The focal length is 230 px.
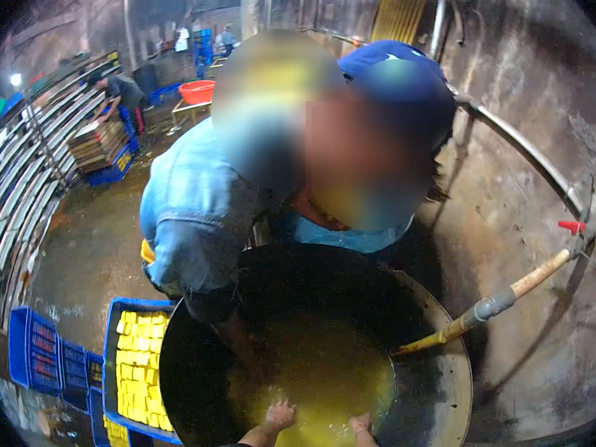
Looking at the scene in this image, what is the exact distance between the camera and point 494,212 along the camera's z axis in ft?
1.870

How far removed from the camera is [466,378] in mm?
276

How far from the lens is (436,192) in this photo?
25.4 cm

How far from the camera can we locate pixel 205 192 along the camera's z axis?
232mm

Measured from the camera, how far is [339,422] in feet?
1.635

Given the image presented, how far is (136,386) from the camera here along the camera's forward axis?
1.605ft

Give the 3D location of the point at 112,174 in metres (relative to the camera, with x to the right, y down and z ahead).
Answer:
(-2.293, -0.609, 2.098)

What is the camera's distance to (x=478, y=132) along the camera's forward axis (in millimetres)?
597

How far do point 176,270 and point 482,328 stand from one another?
31.98 inches

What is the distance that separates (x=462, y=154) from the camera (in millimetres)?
702

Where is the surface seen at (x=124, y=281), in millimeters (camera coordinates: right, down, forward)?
(-1444, 475, 1470)

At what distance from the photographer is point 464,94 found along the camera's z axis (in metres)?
0.581

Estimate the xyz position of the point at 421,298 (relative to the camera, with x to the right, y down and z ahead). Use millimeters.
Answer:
(262, 158, 419)
